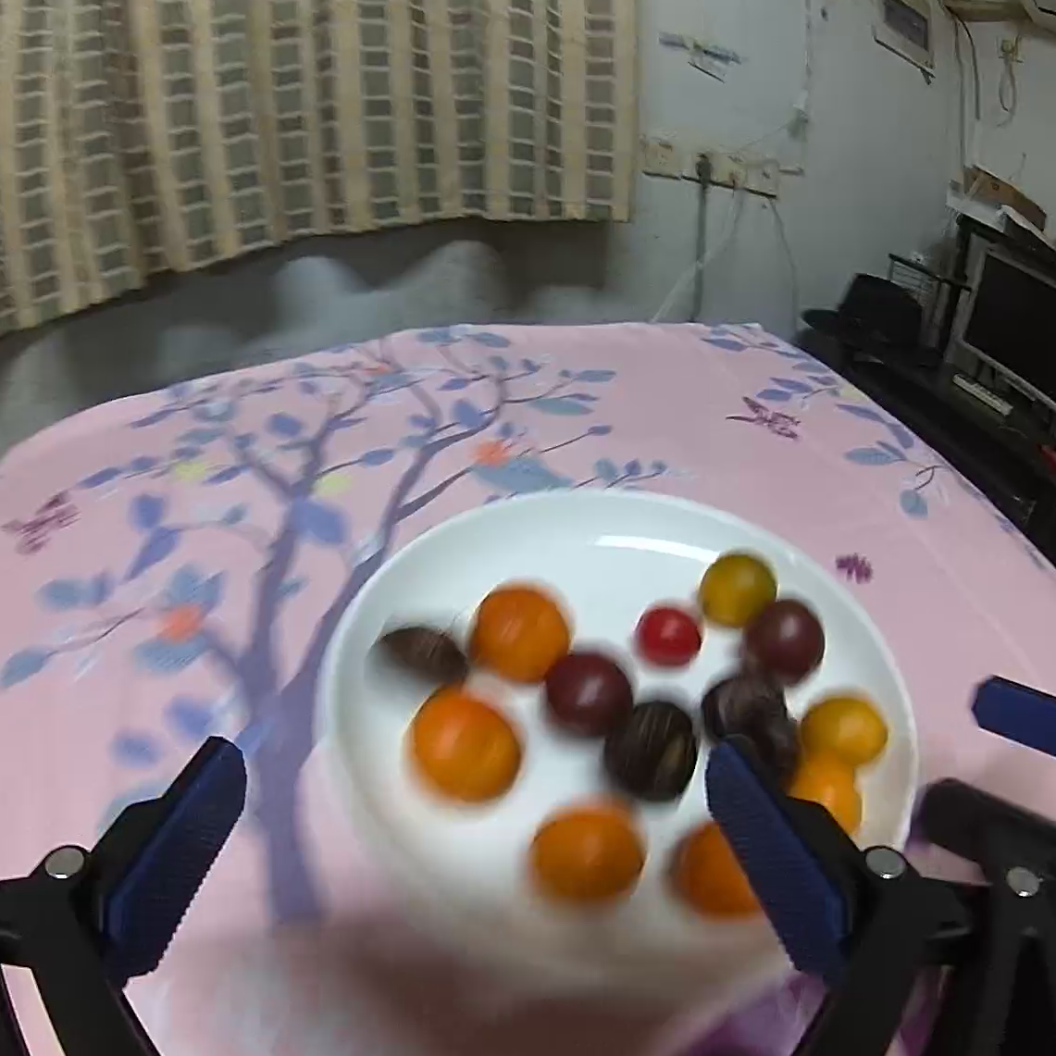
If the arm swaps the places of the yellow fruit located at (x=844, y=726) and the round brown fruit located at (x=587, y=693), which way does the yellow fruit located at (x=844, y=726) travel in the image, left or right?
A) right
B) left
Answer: B
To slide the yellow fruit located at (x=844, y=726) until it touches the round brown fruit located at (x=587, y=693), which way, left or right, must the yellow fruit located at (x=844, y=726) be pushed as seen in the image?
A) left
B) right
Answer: A
